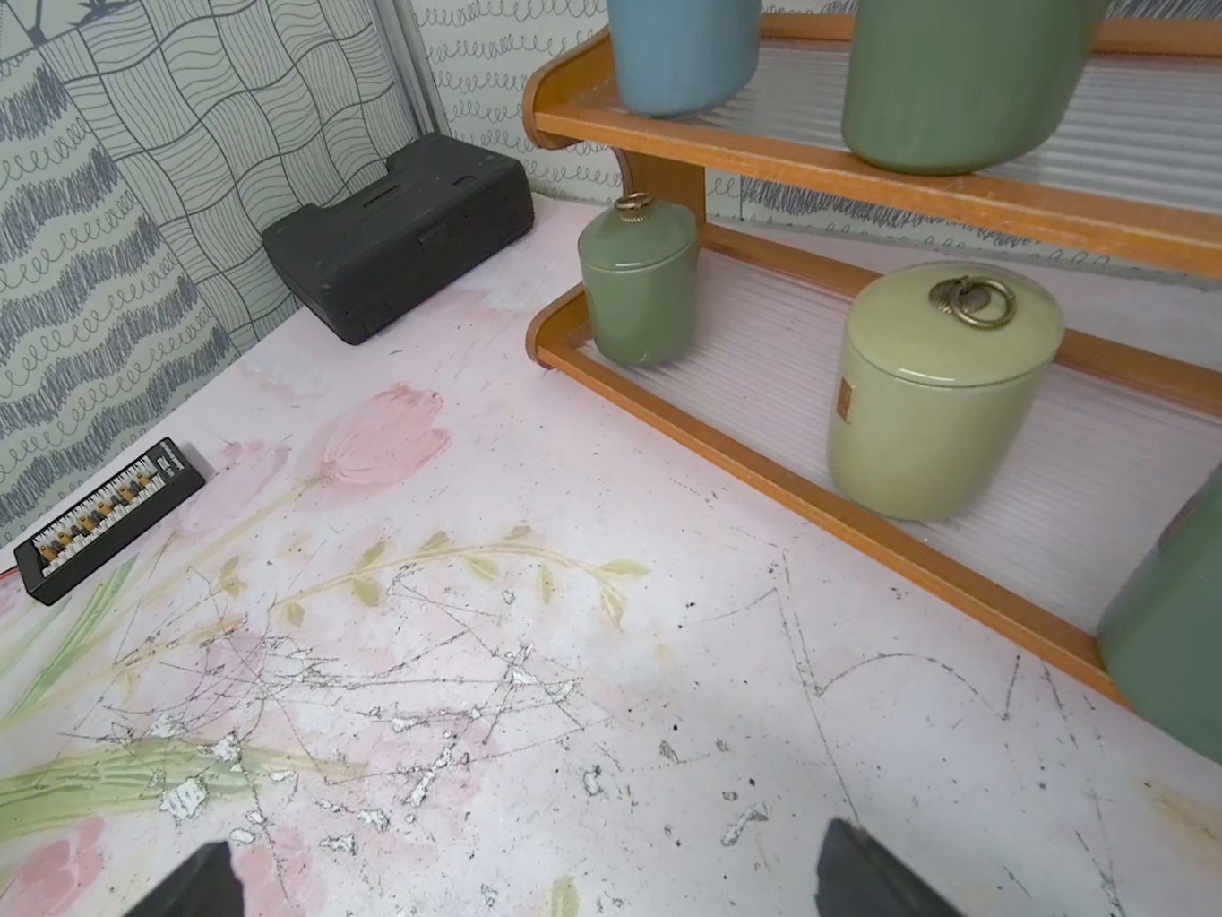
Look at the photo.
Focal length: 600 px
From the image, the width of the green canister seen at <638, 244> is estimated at 0.07 m.
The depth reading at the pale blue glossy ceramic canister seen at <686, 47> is 0.29 m.
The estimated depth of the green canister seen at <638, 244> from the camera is 0.37 m.
